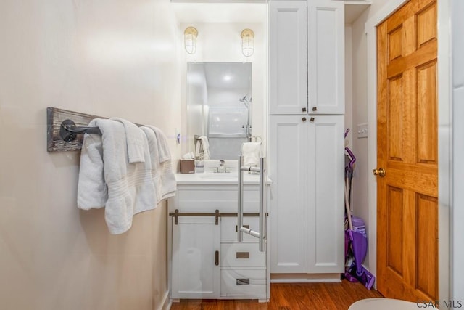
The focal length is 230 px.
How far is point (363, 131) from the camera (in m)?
1.999
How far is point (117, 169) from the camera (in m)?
0.668
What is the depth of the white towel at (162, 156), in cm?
104.6
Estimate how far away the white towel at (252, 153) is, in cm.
205.3
